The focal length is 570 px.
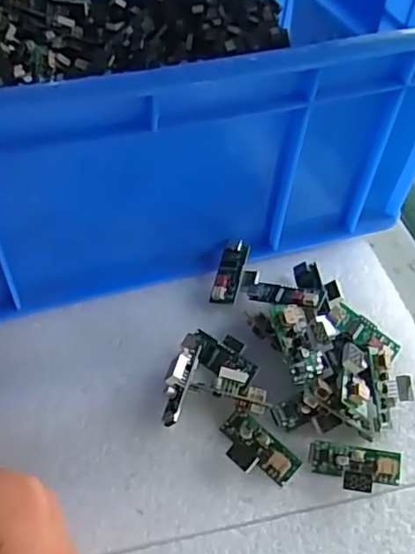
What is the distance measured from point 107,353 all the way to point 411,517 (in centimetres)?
15.7

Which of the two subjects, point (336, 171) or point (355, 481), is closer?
point (355, 481)

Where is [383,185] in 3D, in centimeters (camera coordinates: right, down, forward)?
(10.3, -5.2, 34.0)

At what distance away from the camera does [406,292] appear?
368 millimetres

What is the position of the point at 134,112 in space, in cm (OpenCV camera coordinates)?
(-2.9, -6.4, 22.9)

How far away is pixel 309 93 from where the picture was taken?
0.825 feet

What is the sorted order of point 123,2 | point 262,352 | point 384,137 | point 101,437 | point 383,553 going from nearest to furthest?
point 383,553 → point 101,437 → point 262,352 → point 384,137 → point 123,2

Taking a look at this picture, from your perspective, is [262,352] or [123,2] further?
[123,2]

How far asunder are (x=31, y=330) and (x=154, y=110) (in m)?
0.129

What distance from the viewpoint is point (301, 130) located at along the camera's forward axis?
271mm

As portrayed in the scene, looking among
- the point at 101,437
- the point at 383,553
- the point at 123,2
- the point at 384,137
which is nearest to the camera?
the point at 383,553

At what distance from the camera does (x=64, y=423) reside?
0.843ft

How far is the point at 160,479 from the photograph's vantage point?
239 mm

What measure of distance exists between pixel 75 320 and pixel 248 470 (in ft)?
0.391

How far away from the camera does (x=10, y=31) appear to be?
1.277 feet

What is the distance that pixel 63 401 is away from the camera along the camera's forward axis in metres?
0.264

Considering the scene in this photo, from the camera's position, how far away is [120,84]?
8.60 inches

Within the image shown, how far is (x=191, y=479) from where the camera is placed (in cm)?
24.1

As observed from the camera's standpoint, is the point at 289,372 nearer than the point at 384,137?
Yes

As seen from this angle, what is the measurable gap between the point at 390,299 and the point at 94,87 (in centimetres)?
19.3

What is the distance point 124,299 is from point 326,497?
14.3cm

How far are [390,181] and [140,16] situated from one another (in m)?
0.214

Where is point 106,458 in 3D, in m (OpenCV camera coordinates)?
(-0.045, 0.080, 0.246)
